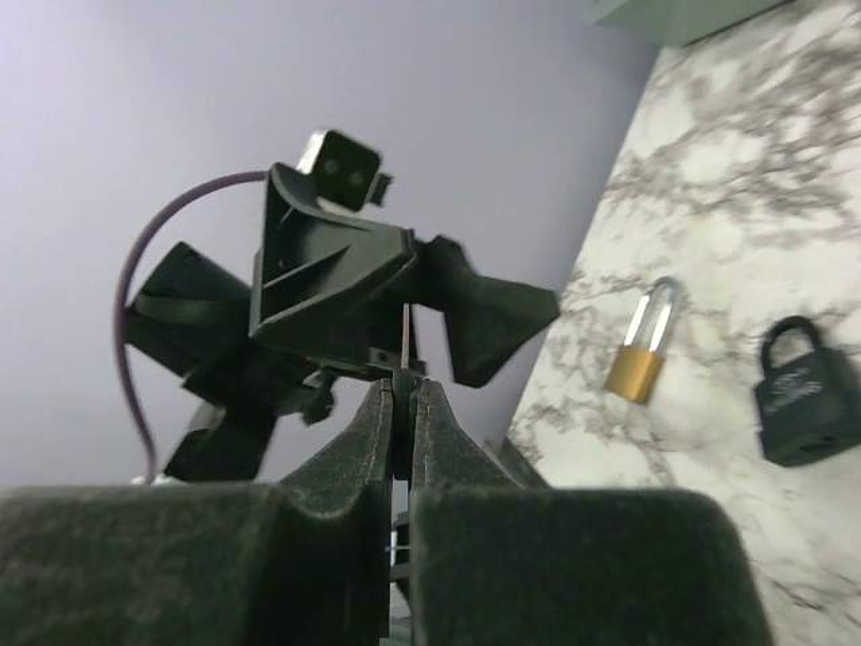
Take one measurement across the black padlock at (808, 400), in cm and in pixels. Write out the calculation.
Real span ≈ 8.6 cm
Edges: (800, 317), (814, 460)
Apparent span = √((814 − 800)² + (460 − 317)²) = 144 px
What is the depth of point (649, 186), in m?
0.571
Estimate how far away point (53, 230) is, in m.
0.623
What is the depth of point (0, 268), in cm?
61.9
